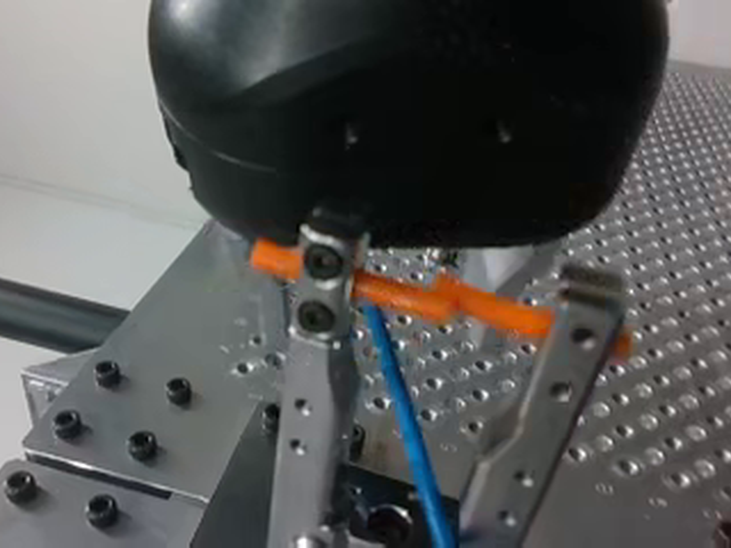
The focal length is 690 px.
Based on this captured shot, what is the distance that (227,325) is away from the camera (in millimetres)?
316

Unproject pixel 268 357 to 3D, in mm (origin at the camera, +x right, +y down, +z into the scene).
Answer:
(-43, 37, 303)

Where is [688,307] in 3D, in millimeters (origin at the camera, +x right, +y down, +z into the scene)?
(173, 18, 382)

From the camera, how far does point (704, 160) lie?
0.556 m

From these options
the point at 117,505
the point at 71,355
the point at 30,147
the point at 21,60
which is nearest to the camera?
the point at 117,505

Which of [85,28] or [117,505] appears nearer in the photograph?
[117,505]

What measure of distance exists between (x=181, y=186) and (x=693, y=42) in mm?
1059

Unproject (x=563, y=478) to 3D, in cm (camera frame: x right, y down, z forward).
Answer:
(7.6, 7.9, 27.0)

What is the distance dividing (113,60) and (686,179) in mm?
1265

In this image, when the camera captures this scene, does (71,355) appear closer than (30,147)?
Yes

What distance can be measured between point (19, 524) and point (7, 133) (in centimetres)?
162.2

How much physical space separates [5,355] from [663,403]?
47.75 inches

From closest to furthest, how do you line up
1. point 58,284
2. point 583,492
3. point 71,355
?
point 583,492, point 71,355, point 58,284

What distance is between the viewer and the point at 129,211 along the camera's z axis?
5.446 feet

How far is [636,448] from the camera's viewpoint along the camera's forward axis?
0.948 ft

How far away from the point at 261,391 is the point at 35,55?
147.1 cm

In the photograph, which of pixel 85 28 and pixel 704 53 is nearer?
pixel 704 53

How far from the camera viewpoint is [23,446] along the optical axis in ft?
0.798

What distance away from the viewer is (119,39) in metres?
1.427

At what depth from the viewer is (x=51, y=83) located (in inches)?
59.67

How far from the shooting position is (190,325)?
0.313 m

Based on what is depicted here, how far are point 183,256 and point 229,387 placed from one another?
0.100m

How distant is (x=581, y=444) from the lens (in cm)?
28.8
